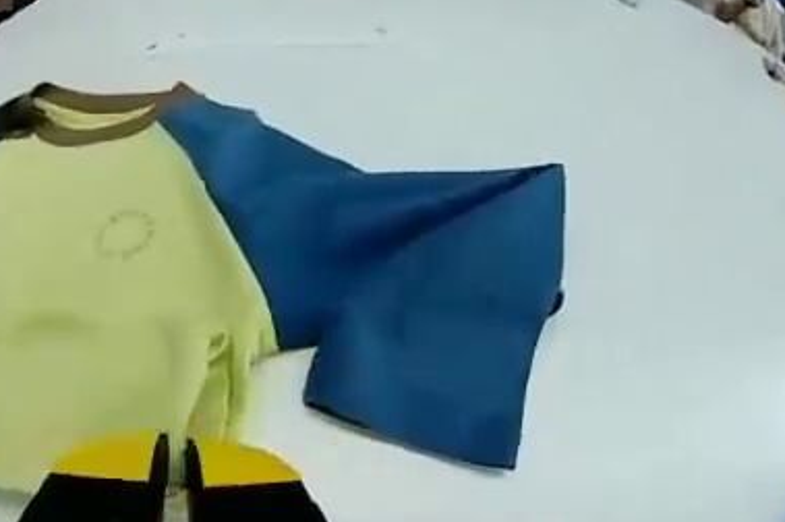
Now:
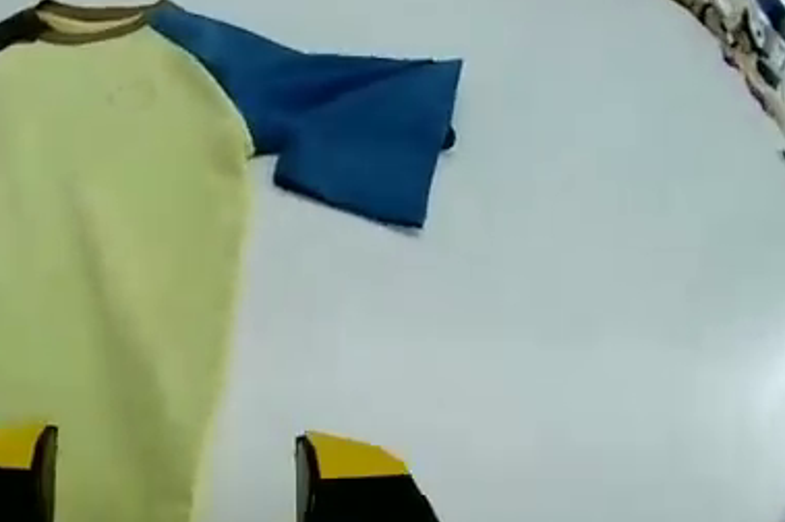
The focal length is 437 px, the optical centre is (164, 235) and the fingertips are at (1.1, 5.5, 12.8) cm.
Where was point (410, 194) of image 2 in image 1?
[499, 413]
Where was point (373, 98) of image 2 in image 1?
[455, 243]
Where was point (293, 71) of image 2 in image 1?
[343, 203]
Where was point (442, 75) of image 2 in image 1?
[542, 195]
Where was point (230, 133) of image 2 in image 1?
[244, 305]
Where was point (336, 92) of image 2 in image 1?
[405, 237]
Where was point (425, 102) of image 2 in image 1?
[525, 245]
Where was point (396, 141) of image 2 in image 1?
[484, 318]
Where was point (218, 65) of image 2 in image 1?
[235, 188]
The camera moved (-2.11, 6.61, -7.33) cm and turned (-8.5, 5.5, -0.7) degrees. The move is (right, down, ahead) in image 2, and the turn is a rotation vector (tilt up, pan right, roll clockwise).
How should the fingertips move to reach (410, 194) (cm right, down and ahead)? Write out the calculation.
Same point in image 1: (499, 413)
Lens distortion: too large to triangulate
Depth ≈ 20.9 cm
Right of the camera ≈ 13.3 cm
Down from the camera ≈ -2.2 cm
Offset = (right, down, depth) - fingertips = (13.3, -2.2, 20.9) - (1.1, 5.5, 12.8) = (12.2, -7.7, 8.1) cm
Between the fingers? no
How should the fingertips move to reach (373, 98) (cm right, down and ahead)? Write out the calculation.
Same point in image 1: (455, 243)
Lens distortion: too large to triangulate
Depth ≈ 23.7 cm
Right of the camera ≈ 12.8 cm
Down from the camera ≈ -8.4 cm
Offset = (right, down, depth) - fingertips = (12.8, -8.4, 23.7) - (1.1, 5.5, 12.8) = (11.7, -13.9, 10.9) cm
Between the fingers? no
